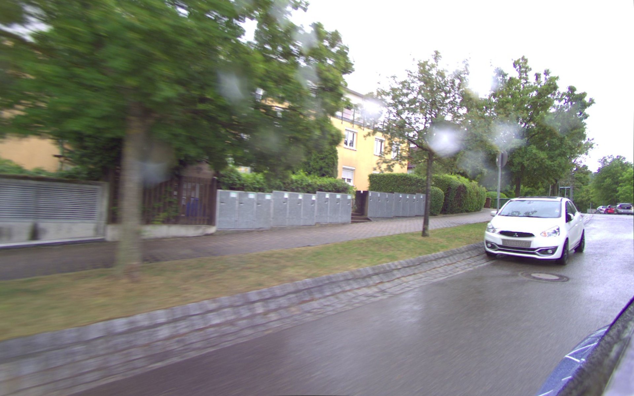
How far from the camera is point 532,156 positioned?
1234 cm

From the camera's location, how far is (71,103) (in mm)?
3781

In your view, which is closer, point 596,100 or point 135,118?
point 135,118

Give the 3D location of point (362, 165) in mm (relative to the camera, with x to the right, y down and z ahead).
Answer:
(3771, -2130, 25040)

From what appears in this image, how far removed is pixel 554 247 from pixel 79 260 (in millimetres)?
9721

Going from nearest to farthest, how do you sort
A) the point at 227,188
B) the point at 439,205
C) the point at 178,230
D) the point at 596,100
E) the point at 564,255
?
the point at 564,255 < the point at 178,230 < the point at 227,188 < the point at 596,100 < the point at 439,205

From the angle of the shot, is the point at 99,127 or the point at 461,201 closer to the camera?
the point at 99,127

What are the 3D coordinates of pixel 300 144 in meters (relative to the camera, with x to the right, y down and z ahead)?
(-0.21, -0.86, 5.86)

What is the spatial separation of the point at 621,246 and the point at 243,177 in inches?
459

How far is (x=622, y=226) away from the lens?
15739 millimetres

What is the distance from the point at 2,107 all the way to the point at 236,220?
7.24 metres

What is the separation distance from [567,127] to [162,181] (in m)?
15.6

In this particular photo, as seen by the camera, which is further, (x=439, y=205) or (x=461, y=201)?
(x=461, y=201)

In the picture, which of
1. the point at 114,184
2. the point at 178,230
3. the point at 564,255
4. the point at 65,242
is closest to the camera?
the point at 564,255

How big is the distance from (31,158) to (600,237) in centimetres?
2031

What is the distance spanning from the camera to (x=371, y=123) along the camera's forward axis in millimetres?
9573

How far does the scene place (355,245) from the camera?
789cm

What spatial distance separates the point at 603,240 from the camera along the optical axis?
35.8 feet

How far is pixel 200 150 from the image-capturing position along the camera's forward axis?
528 cm

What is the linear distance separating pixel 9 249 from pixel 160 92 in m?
6.73

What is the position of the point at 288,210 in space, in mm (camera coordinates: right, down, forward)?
(-908, 563, 12023)

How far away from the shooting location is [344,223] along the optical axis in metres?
13.7

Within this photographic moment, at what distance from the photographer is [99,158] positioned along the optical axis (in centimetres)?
817
